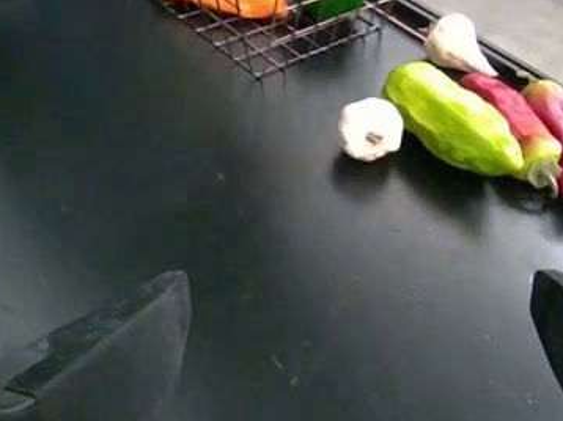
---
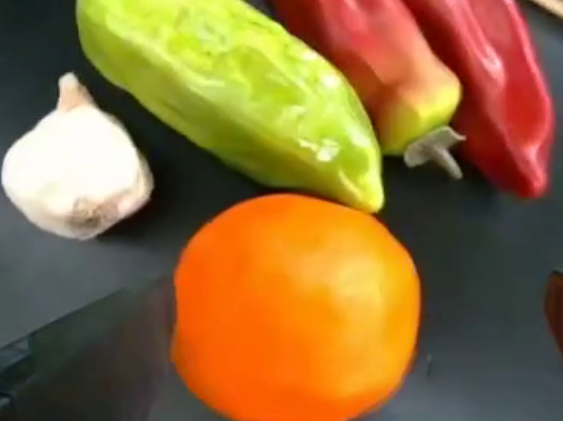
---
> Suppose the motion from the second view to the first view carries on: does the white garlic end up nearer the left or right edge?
right
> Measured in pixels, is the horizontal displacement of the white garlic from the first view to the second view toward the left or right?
left
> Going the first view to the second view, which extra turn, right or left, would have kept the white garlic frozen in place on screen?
left
